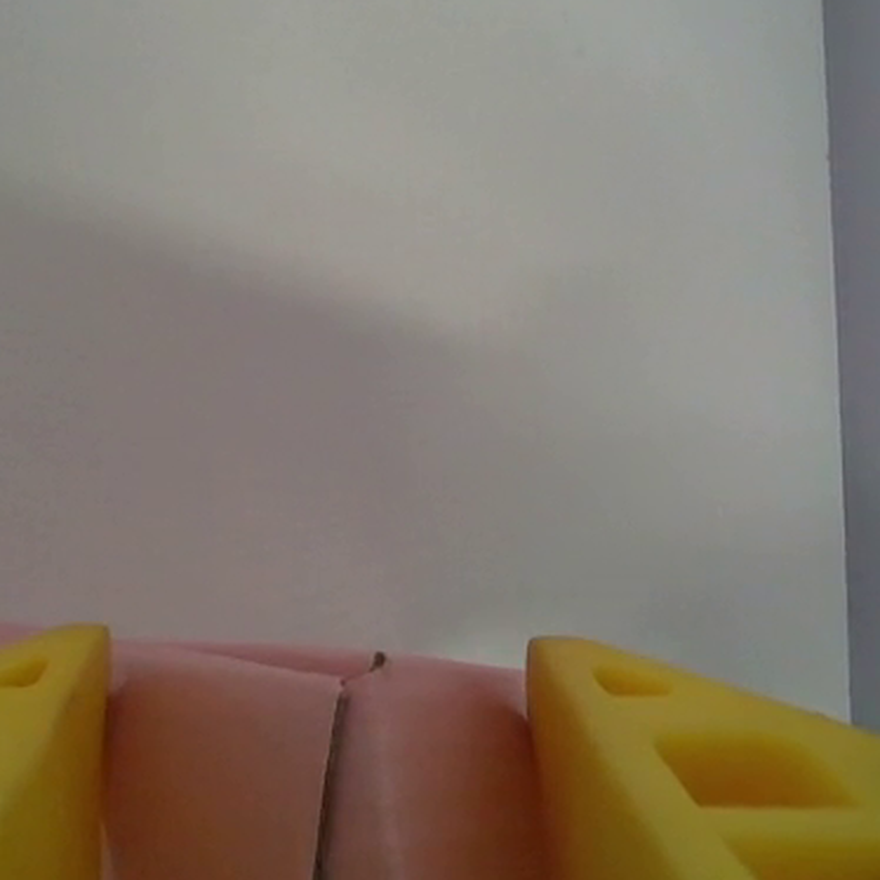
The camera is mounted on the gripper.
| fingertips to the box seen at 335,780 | 1.7 centimetres |
